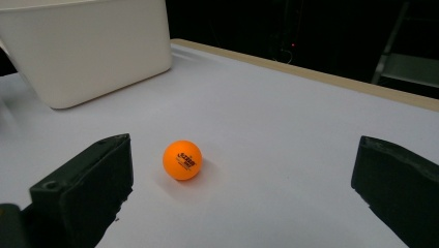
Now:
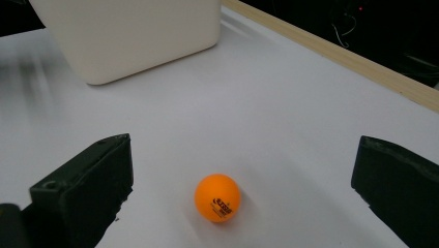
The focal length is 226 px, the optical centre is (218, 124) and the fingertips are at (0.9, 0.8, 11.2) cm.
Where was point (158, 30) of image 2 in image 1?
[118, 57]
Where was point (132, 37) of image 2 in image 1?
[94, 63]
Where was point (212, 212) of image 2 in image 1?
[178, 165]
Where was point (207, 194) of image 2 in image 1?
[172, 152]
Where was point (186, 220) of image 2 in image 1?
[157, 185]
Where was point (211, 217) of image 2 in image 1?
[178, 174]
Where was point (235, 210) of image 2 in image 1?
[198, 165]
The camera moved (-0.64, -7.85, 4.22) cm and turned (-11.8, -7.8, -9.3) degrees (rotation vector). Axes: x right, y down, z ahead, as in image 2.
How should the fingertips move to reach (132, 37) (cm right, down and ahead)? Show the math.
Same point in image 1: (94, 63)
Lens distortion: small
With the camera's turn undone = (94, 63) rotated by (11.8, 7.8, 9.3) degrees = (138, -3)
Parallax in y = -3 − 37 = -40 px
Pixels from centre = -3 − 124 = -127 px
Depth = (focal length × move down − pixels from centre × move ahead) / parallax = (226 × (-7.85) − (-127) × 4.22) / (-40) = (-1774.1 − (-535.94)) / (-40) = -1238.16 / (-40) = 31.0 cm
Right of the camera ≈ -12.0 cm
Down from the camera ≈ -12.1 cm
Offset = (right, down, depth) − fingertips = (-12.0, -12.1, 31.0) − (0.9, 0.8, 11.2) = (-12.9, -12.9, 19.8) cm
Would the fingertips close on that exact spot? no
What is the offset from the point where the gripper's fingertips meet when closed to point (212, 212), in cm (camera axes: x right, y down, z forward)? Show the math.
Same point in image 1: (178, 165)
Lens distortion: small
With the camera's turn undone = (178, 165) rotated by (11.8, 7.8, 9.3) degrees = (207, 114)
Parallax in y = 114 − 212 = -98 px
Pixels from centre = 114 − 124 = -10 px
Depth = (focal length × move down − pixels from centre × move ahead) / parallax = (226 × (-7.85) − (-10) × 4.22) / (-98) = (-1774.1 − (-42.2)) / (-98) = -1731.9 / (-98) = 17.7 cm
Right of the camera = (x − centre x) × depth / focal length = (212 − 218) × 17.7 / 226 = -0.5 cm
Down from the camera = (y − centre y) × depth / focal length = (212 − 124) × 17.7 / 226 = 6.9 cm
Offset = (right, down, depth) − fingertips = (-0.5, 6.9, 17.7) − (0.9, 0.8, 11.2) = (-1.4, 6.1, 6.5) cm
Would the fingertips close on that exact spot? no
